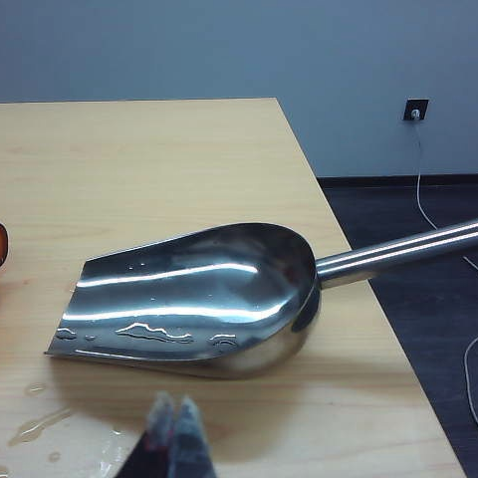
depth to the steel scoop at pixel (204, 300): 298 millimetres
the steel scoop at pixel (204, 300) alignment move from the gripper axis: left by 4 millimetres and down by 109 millimetres
